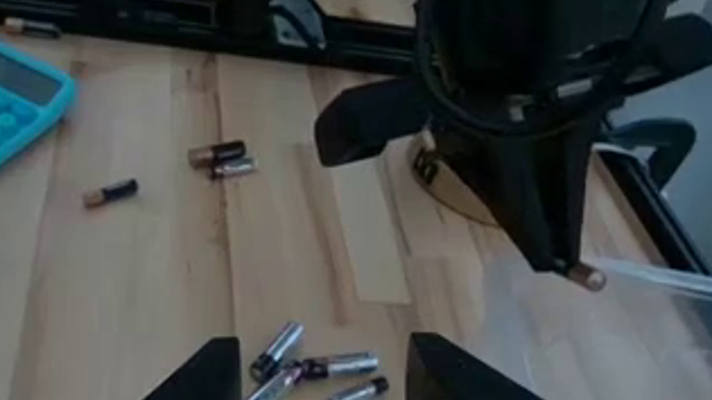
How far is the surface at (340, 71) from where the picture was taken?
I'd say 76.5 cm.
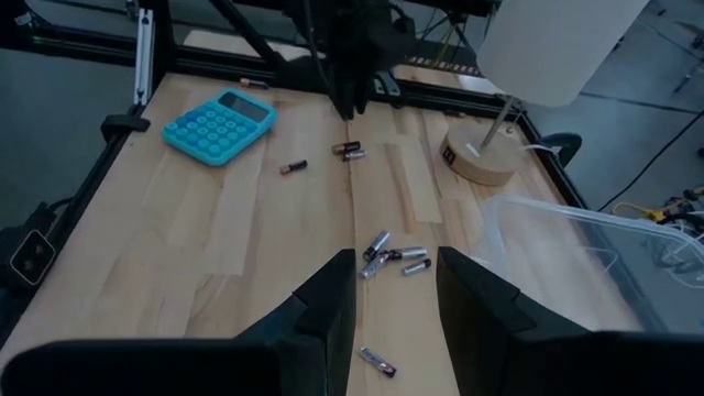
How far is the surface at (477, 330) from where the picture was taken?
I'd say 7.3 cm.
